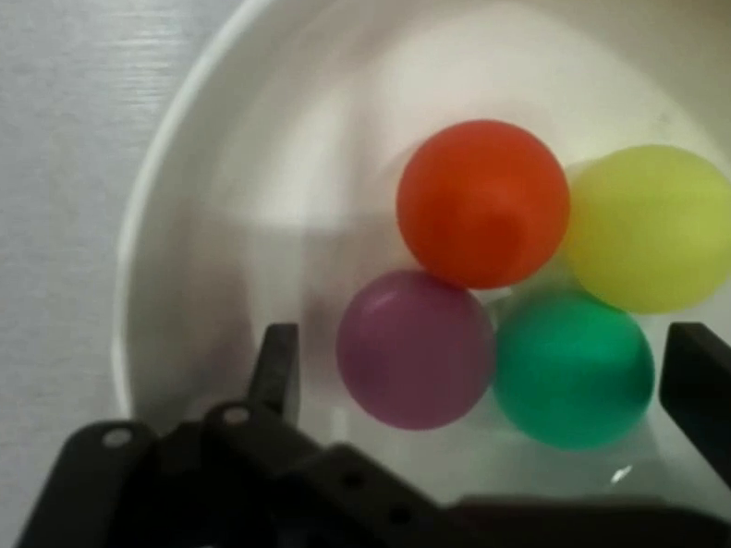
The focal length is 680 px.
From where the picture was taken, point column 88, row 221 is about 19 centimetres away.
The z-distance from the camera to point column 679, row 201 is 15 centimetres.
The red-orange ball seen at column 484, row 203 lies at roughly 15 centimetres from the camera.
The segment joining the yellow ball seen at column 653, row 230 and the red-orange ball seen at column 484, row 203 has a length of 4 centimetres.
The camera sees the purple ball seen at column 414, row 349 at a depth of 16 centimetres.
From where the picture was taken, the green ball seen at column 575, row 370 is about 16 centimetres away.
